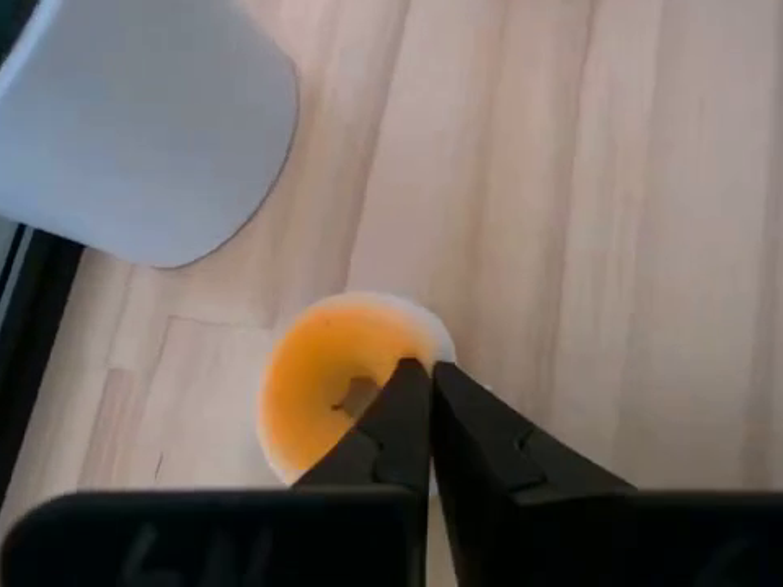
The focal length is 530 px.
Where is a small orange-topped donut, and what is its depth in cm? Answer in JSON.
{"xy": [320, 383], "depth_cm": 12.1}
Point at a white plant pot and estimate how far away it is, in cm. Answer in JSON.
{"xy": [100, 132], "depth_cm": 12.6}
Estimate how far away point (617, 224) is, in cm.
10.8
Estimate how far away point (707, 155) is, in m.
0.103
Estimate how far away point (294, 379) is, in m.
0.120
